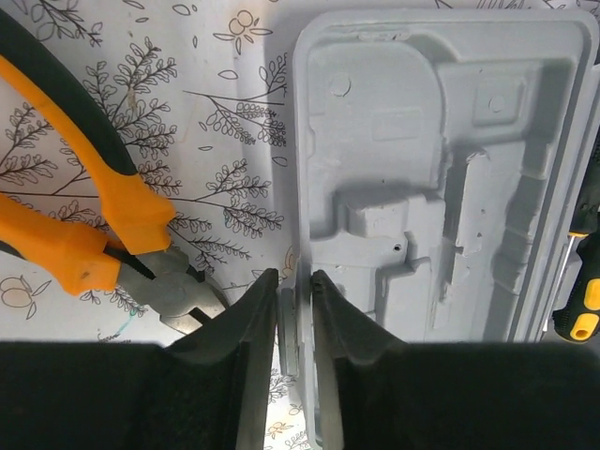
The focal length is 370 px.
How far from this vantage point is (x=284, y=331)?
153 mm

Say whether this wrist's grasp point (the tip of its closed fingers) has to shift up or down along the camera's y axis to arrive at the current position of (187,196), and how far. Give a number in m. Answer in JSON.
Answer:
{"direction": "up", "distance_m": 0.032}

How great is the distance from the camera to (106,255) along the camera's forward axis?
12.4 cm

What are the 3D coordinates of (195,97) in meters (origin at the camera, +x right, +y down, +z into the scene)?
(-0.037, -0.047, 0.127)

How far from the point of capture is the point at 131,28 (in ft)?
0.374

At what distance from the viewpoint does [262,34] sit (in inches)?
4.92

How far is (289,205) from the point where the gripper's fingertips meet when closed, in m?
0.029

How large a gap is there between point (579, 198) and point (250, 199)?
151mm

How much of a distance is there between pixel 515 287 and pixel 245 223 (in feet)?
0.459

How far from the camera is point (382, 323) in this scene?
0.568ft

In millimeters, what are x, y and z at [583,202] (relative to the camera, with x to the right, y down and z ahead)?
(132, -13, 169)

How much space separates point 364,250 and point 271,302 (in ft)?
0.204

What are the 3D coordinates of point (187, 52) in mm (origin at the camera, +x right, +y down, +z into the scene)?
(-38, -59, 121)

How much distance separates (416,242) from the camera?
0.159 metres

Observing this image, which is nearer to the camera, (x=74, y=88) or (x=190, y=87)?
(x=74, y=88)

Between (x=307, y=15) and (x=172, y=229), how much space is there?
9.3 cm

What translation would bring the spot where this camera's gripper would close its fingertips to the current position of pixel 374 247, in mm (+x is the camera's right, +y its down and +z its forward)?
(36, -11, 11)

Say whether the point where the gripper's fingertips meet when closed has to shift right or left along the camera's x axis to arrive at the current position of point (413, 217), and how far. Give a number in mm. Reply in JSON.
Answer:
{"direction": "right", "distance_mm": 50}

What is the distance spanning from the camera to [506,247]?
0.184m

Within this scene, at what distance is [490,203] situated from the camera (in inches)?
6.81

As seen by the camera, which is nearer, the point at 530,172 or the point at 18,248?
the point at 18,248

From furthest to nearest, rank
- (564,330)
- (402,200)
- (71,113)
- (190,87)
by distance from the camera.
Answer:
(564,330)
(402,200)
(190,87)
(71,113)

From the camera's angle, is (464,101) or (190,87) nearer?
(190,87)

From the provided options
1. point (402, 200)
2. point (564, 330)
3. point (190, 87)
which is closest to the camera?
point (190, 87)

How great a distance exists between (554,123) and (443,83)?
53 mm

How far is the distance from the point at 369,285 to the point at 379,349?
3.89 inches

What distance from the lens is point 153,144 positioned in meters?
0.129
